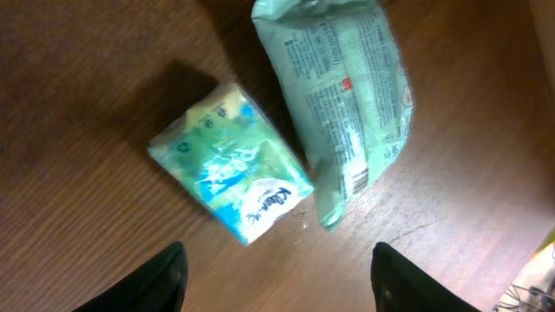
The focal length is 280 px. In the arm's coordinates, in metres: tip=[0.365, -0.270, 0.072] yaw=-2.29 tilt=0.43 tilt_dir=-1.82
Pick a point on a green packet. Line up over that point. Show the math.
Green packet: pixel (222, 151)
Where the gripper would land: (238, 205)
Error right in the image ≈ -0.007 m
Error up in the image ≈ 0.028 m
Image right, in the arm's axes = (cos(yaw), sin(yaw)) = (cos(-2.29), sin(-2.29)) = (-0.659, -0.752)
Image up, in the arm's axes = (-sin(yaw), cos(yaw)) = (0.752, -0.659)
Move = error right × image right + error up × image up = -0.007 × (-0.659, -0.752) + 0.028 × (0.752, -0.659) = (0.026, -0.013) m
Target = tip + move = (0.365, -0.270) + (0.026, -0.013) = (0.391, -0.283) m
Length of the move = √(0.026² + (-0.013)²) = 0.029 m
Lined up already (within 0.02 m)? 0.029 ≥ 0.02, so no
